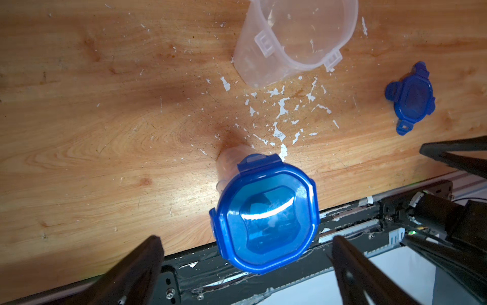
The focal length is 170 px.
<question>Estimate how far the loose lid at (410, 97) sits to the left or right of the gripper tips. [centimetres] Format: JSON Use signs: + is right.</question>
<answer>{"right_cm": 31.0}</answer>
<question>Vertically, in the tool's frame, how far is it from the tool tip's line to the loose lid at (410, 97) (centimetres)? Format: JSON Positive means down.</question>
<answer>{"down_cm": -2.1}</answer>
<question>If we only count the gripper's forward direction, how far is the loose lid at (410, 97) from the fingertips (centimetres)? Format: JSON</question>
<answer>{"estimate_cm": 26.5}</answer>
